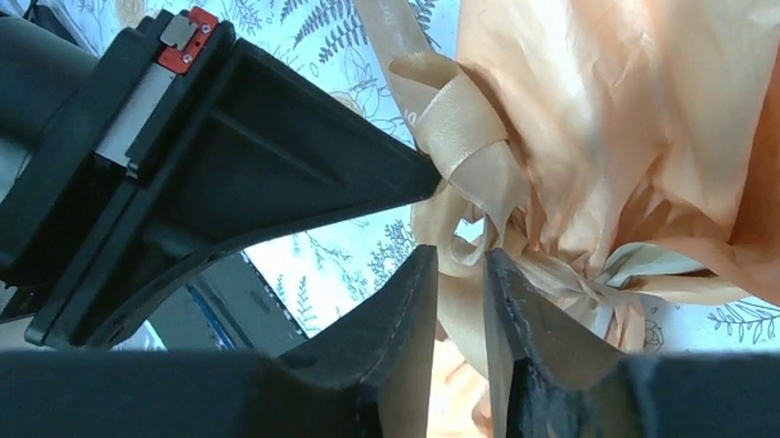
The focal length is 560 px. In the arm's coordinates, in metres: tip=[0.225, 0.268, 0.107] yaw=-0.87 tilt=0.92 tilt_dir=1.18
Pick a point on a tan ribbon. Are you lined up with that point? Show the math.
Tan ribbon: pixel (451, 117)
Where the gripper would land if it went straight down: (527, 233)
Error right in the picture: about -0.019 m
Error up in the picture: about 0.038 m
Picture right, in the arm's axes = (cos(yaw), sin(yaw)) = (cos(-0.87), sin(-0.87)) = (0.645, -0.764)
Picture up, in the arm's axes = (-sin(yaw), cos(yaw)) = (0.764, 0.645)
Move = error right * picture right + error up * picture up = -0.019 * (0.645, -0.764) + 0.038 * (0.764, 0.645) = (0.017, 0.039) m
Goal = tip + move = (0.225, 0.268) + (0.017, 0.039) = (0.242, 0.307) m
Length of the move = sqrt(0.017^2 + 0.039^2) = 0.043 m
Lined up (within 0.02 m)? 0.043 >= 0.02, so no
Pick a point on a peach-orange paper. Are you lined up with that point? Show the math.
Peach-orange paper: pixel (704, 127)
Where the gripper would land if it went straight down: (527, 233)
Error right in the picture: about 0.056 m
Error up in the picture: about 0.034 m
Picture right, in the arm's axes = (cos(yaw), sin(yaw)) = (cos(-0.87), sin(-0.87)) = (0.645, -0.764)
Picture up, in the arm's axes = (-sin(yaw), cos(yaw)) = (0.764, 0.645)
Move = error right * picture right + error up * picture up = 0.056 * (0.645, -0.764) + 0.034 * (0.764, 0.645) = (0.062, -0.021) m
Goal = tip + move = (0.225, 0.268) + (0.062, -0.021) = (0.287, 0.247) m
Length of the move = sqrt(0.062^2 + (-0.021)^2) = 0.065 m
Lined up (within 0.02 m)? 0.065 >= 0.02, so no
